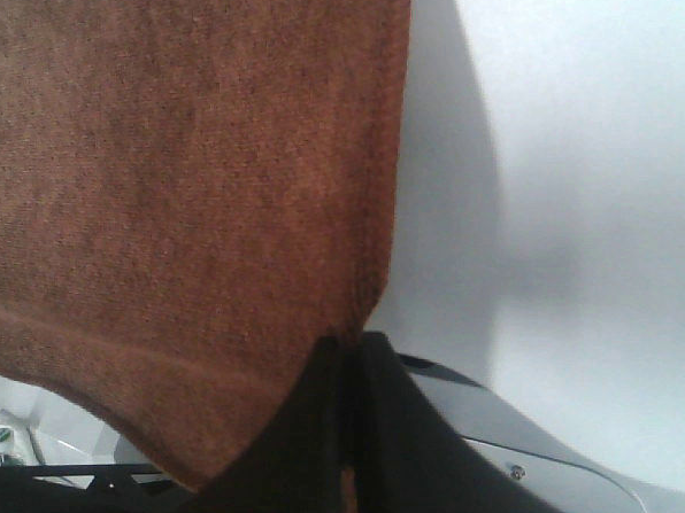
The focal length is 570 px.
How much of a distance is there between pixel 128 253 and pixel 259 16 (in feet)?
0.289

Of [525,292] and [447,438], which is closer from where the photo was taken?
[447,438]

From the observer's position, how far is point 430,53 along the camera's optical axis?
0.138 meters

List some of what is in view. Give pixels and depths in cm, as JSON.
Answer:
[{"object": "towel", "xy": [183, 168], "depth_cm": 17.4}]

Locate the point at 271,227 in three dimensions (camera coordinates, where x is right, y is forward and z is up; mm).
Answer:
(-20, 161, 8)

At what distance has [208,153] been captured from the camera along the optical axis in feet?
0.553

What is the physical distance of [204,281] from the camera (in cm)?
17.6

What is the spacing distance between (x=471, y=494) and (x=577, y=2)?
101mm

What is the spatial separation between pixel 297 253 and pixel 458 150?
0.167 feet

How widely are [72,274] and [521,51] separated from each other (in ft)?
0.541

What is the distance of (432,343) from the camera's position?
0.562 feet

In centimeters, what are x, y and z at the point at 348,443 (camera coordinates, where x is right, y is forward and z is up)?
(0.1, 11.1, -3.5)

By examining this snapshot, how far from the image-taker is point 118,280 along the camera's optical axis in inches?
7.69

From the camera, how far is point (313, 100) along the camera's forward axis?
14.9cm

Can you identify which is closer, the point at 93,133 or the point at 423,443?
the point at 423,443

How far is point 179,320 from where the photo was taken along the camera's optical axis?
18.3 cm

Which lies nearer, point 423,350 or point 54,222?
point 423,350

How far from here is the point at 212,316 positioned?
0.578 feet
